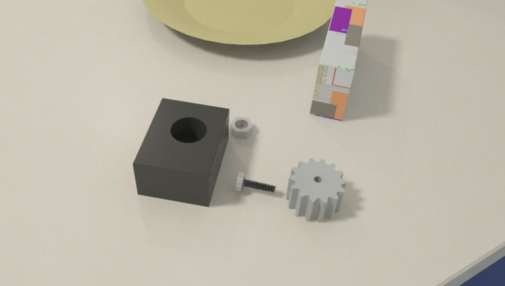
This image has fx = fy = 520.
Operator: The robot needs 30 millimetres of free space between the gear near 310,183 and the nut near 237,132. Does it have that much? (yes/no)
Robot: yes
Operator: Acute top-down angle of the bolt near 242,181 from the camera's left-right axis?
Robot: roughly 13°
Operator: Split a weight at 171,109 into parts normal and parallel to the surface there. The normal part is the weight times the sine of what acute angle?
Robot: roughly 90°
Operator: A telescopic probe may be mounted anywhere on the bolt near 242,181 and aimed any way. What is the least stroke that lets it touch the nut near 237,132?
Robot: roughly 42 millimetres
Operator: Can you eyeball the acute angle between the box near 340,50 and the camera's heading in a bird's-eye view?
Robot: roughly 11°
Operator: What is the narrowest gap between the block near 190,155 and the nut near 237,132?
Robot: roughly 5 millimetres
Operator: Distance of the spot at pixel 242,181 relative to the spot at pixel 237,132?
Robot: roughly 53 millimetres
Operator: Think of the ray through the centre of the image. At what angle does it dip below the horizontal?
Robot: roughly 46°
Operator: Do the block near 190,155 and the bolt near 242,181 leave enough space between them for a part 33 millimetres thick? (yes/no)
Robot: no
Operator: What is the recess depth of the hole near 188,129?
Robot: roughly 22 millimetres
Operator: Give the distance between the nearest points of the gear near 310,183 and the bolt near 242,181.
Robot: roughly 8 millimetres
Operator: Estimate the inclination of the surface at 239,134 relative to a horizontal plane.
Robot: roughly 88°
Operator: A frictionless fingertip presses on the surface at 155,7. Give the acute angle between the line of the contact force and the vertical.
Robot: roughly 24°
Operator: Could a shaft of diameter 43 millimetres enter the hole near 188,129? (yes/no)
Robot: no
